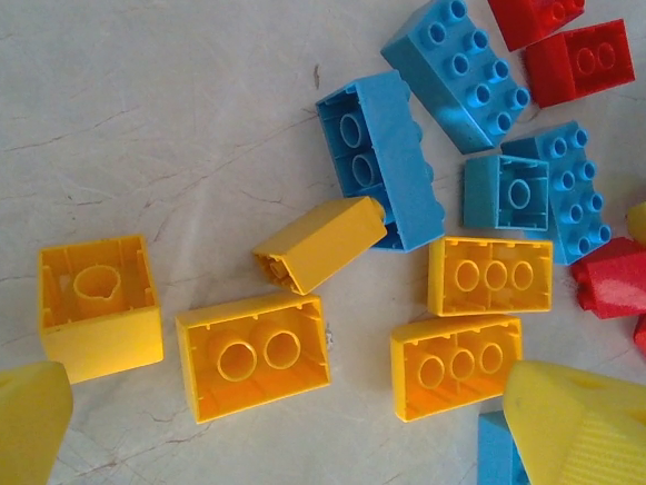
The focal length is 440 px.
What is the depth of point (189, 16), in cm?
15.9
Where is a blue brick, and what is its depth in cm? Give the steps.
Position in the image: (441, 56)
Edges: (424, 104), (491, 50)
Apparent size = √((491 - 424)² + (104 - 50)²) = 86 px
Physical size ≈ 3.6 cm
Distance from the camera = focal length · physical size / apparent size = 440 · 3.6 / 86 = 18.4 cm
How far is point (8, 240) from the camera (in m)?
0.137
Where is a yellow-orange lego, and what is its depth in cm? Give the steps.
Position in the image: (451, 363)
Edges: (454, 318), (460, 405)
Apparent size = √((460 - 454)² + (405 - 318)²) = 87 px
Physical size ≈ 3.5 cm
Distance from the camera = focal length · physical size / apparent size = 440 · 3.5 / 87 = 17.7 cm
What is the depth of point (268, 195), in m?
0.170
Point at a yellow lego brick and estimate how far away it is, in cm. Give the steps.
Position in the image: (98, 302)
Edges: (88, 243), (107, 374)
Apparent size = √((107 - 88)² + (374 - 243)²) = 132 px
Physical size ≈ 4.1 cm
Distance from the camera = focal length · physical size / apparent size = 440 · 4.1 / 132 = 13.7 cm
